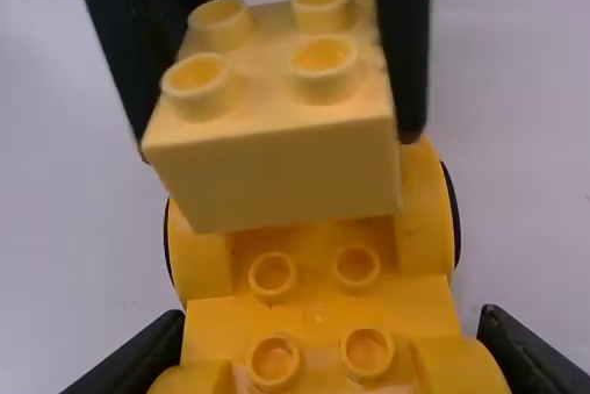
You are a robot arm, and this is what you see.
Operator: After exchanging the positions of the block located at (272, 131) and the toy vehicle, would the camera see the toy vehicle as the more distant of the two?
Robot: No.
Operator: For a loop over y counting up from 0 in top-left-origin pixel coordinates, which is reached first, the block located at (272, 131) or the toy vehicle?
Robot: The block.
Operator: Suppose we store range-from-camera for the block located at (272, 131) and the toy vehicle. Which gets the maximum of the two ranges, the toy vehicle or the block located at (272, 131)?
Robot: The toy vehicle.
